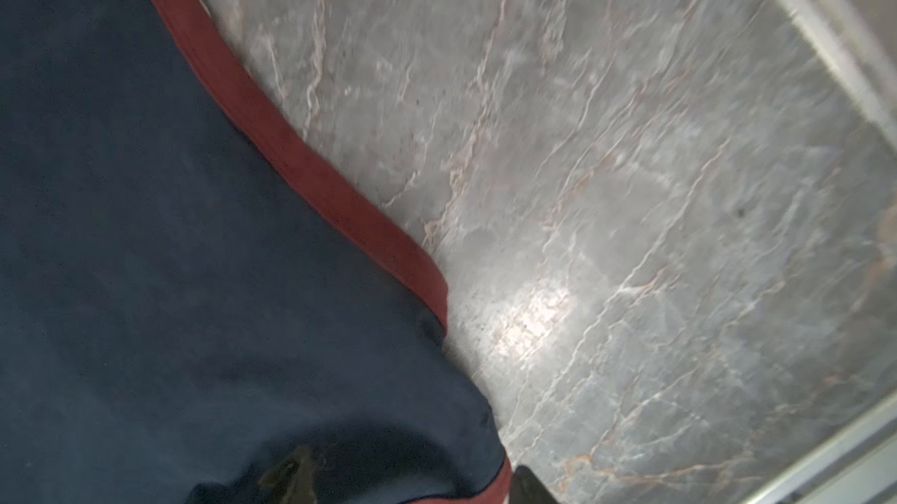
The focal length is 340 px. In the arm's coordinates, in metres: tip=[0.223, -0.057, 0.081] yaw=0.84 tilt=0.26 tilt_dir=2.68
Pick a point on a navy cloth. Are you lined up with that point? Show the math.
Navy cloth: at (177, 332)
Spot straight below the gripper: (417, 374)
Error right in the picture ≈ -0.111 m
Error up in the picture ≈ 0.016 m
Picture right, in the arm's axes = (cos(yaw), sin(yaw)) = (cos(0.84), sin(0.84)) = (0.667, 0.745)
Picture up, in the arm's axes = (-sin(yaw), cos(yaw)) = (-0.745, 0.667)
Move = error right × picture right + error up × picture up = -0.111 × (0.667, 0.745) + 0.016 × (-0.745, 0.667) = (-0.086, -0.072) m
Goal = tip + move = (0.223, -0.057) + (-0.086, -0.072) = (0.137, -0.129) m
Distance to move = √((-0.086)² + (-0.072)²) = 0.112 m
Lined up (within 0.02 m)? 0.112 ≥ 0.02, so no
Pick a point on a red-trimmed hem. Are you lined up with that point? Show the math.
Red-trimmed hem: at (251, 111)
Spot straight below the gripper: (417, 374)
Error right in the picture ≈ -0.071 m
Error up in the picture ≈ 0.106 m
Picture right, in the arm's axes = (cos(yaw), sin(yaw)) = (cos(0.84), sin(0.84)) = (0.667, 0.745)
Picture up, in the arm's axes = (-sin(yaw), cos(yaw)) = (-0.745, 0.667)
Move = error right × picture right + error up × picture up = -0.071 × (0.667, 0.745) + 0.106 × (-0.745, 0.667) = (-0.126, 0.018) m
Goal = tip + move = (0.223, -0.057) + (-0.126, 0.018) = (0.097, -0.039) m
Distance to move = √((-0.126)² + 0.018²) = 0.127 m
Lined up (within 0.02 m)? 0.127 ≥ 0.02, so no
